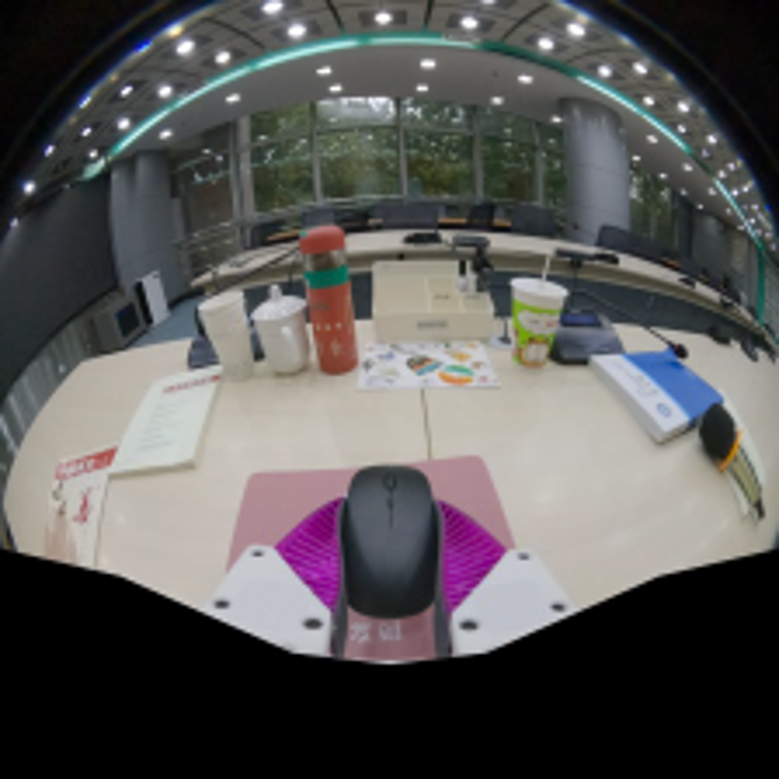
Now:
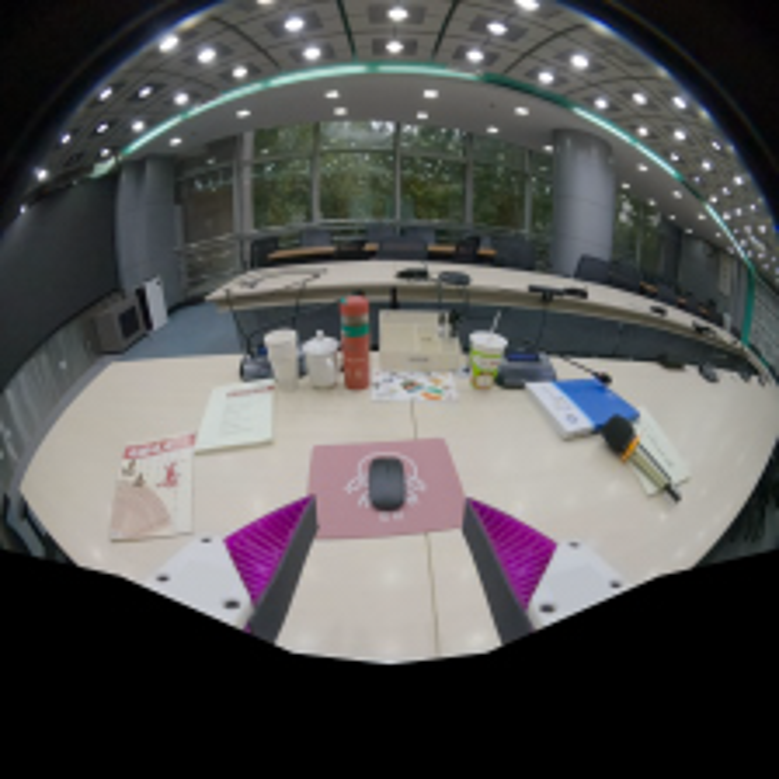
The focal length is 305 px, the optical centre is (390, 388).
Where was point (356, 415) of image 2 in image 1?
[330, 416]
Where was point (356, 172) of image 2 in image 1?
[360, 155]
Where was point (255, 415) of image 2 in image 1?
[185, 420]
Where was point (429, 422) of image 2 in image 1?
[453, 425]
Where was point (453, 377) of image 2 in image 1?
[486, 349]
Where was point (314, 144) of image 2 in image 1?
[312, 124]
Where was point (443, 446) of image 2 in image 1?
[482, 472]
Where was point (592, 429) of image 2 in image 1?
[688, 425]
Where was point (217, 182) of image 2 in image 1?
[216, 174]
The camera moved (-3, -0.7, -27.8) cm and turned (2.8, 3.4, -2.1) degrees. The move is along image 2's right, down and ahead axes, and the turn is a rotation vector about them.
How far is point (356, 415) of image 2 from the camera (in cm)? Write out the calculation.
Match in image 1: (330, 416)
Lens distortion: small
Corrected for the turn = (330, 416) rotated by (-2.8, -3.4, 2.1) degrees = (309, 429)
Shift in x = 309 - 356 = -47 px
Pixels from centre = 309 - 390 = -81 px
Depth = (focal length · move right - pixels from centre · move ahead) / shift = (305 · (-3) - (-81) · (-27.8)) / (-47) = (-915 - 2251.8) / (-47) = -3166.8 / (-47) = 67.4 cm
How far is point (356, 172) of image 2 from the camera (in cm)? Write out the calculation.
Match in image 1: (360, 155)
Lens distortion: too large to triangulate
Estimated depth ≈ 411.5 cm
